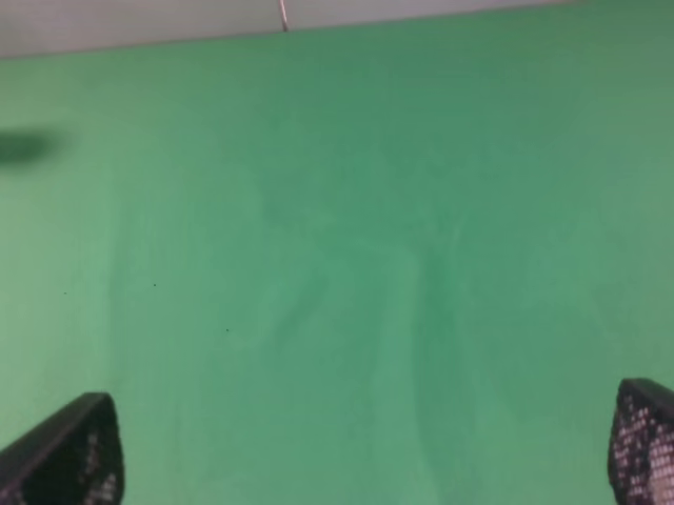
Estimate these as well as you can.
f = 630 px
Input: Check which of point (595,237) and point (215,456) is farther from the camera.
Output: Point (595,237)
Input: Check which of point (405,69) and point (459,210) is farther from the camera.
Output: Point (405,69)
Input: Check which of point (401,465) and point (215,174) is farther from the camera.
Output: Point (215,174)
